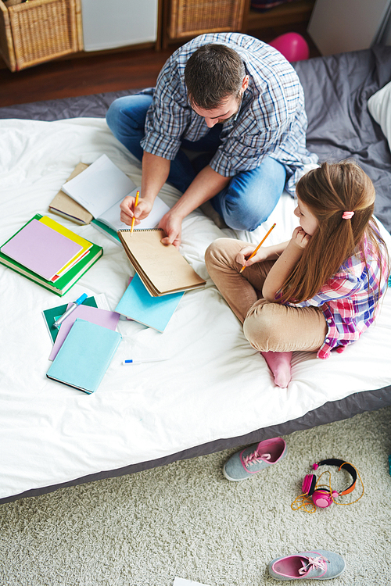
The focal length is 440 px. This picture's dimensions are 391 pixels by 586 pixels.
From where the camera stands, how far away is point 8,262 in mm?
1256

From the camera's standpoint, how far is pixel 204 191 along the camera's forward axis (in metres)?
1.39

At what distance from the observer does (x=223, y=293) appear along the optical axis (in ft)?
4.16

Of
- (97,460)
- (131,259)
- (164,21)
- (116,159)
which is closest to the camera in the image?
(97,460)

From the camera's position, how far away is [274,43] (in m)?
2.12

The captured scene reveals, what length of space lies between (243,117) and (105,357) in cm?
76

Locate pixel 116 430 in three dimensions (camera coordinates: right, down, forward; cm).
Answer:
(-19, 33, 107)

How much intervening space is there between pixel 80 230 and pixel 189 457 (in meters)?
0.74

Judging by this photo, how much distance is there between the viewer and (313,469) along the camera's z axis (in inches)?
52.3

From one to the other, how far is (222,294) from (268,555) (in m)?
0.72

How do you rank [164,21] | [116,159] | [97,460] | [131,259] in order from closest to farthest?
[97,460], [131,259], [116,159], [164,21]

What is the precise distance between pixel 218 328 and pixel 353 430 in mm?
584

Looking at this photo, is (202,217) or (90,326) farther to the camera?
(202,217)

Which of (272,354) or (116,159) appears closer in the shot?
(272,354)

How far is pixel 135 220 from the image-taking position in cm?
132

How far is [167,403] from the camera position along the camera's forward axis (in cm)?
110

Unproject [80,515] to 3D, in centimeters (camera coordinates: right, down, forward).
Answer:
(-31, 61, 121)

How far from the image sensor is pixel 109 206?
1.41m

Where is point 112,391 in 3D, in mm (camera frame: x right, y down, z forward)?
(-207, 248, 1113)

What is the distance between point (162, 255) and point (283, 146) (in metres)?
0.56

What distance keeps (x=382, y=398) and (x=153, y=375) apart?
621 mm

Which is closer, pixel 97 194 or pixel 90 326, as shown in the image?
pixel 90 326

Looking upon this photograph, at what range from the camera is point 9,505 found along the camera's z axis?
1206 millimetres
